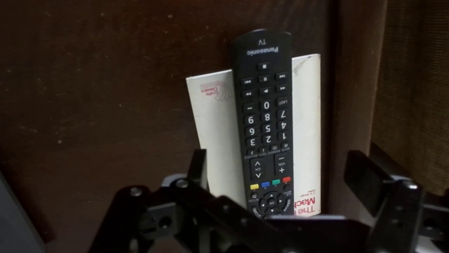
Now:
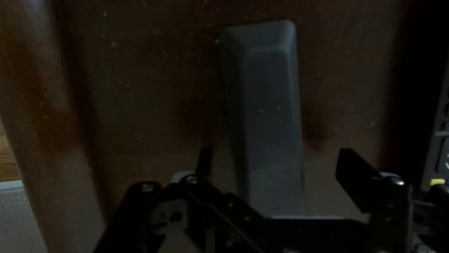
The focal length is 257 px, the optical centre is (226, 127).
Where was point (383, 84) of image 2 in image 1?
[52, 110]
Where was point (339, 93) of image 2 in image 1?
[16, 121]
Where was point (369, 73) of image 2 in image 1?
[35, 104]
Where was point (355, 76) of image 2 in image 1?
[23, 107]
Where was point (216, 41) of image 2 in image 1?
out of view
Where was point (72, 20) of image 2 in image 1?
out of view
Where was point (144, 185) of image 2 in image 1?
on the gripper
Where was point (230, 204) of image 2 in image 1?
on the gripper
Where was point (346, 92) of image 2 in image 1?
[22, 120]
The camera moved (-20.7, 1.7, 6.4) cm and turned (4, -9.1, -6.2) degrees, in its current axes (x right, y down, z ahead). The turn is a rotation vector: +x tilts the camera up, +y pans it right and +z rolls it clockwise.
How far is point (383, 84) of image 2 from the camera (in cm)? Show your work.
In image 1: (52, 110)
Lens distortion: small
Corrected for the turn = (52, 110) rotated by (-4, 9.1, 6.2) degrees = (108, 114)
Shift in x = 108 − 383 = -275 px
Pixels from centre = 108 − 226 = -118 px
Depth = (focal length × move right − pixels from centre × move ahead) / shift = (257 × (-20.7) − (-118) × 6.4) / (-275) = (-5319.9 − (-755.2)) / (-275) = -4564.7 / (-275) = 16.6 cm
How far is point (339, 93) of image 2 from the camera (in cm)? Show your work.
In image 1: (16, 121)
Lens distortion: small
Corrected for the turn = (16, 121) rotated by (-4, 9.1, 6.2) degrees = (78, 120)
Shift in x = 78 − 339 = -261 px
Pixels from centre = 78 − 226 = -148 px
Depth = (focal length × move right − pixels from centre × move ahead) / shift = (257 × (-20.7) − (-148) × 6.4) / (-261) = (-5319.9 − (-947.2)) / (-261) = -4372.7 / (-261) = 16.8 cm
